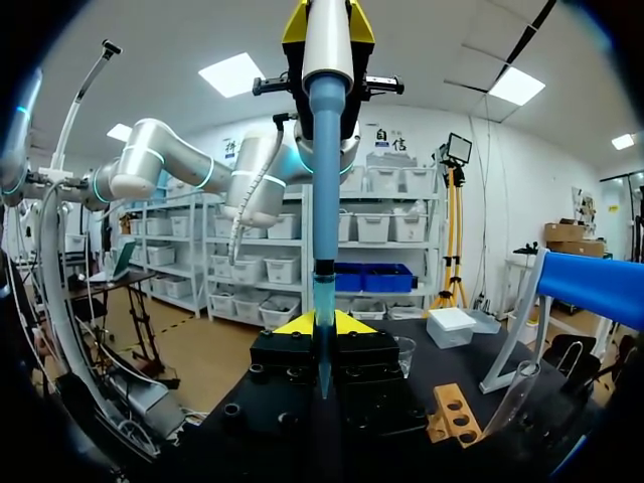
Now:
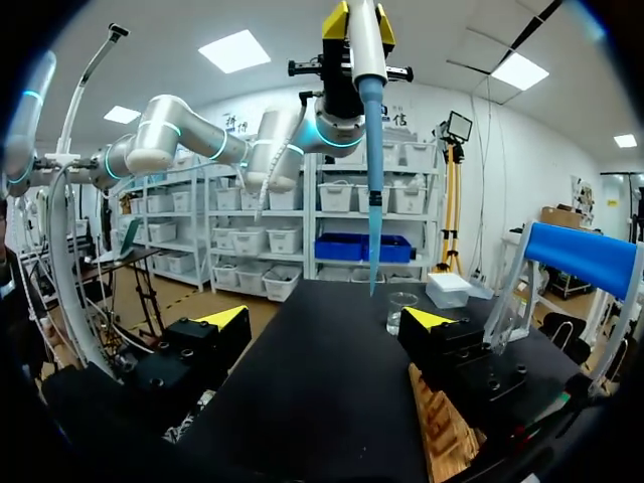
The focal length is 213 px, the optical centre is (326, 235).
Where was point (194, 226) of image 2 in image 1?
[192, 252]
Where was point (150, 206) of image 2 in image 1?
[149, 228]
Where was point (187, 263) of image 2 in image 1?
[184, 288]
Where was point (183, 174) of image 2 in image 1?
[182, 198]
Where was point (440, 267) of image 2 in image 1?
[442, 295]
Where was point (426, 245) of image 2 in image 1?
[428, 272]
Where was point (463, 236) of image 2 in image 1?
[466, 261]
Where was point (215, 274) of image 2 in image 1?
[212, 301]
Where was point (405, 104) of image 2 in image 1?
[404, 128]
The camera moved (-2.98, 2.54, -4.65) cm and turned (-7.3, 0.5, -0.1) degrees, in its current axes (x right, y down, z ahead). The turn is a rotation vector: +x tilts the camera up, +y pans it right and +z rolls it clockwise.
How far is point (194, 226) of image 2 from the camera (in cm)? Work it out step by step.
Match in image 1: (192, 252)
Lens distortion: too large to triangulate
Estimated depth: about 207.7 cm
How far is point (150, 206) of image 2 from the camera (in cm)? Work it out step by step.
Match in image 1: (149, 228)
Lens distortion: too large to triangulate
Estimated depth: about 220.7 cm
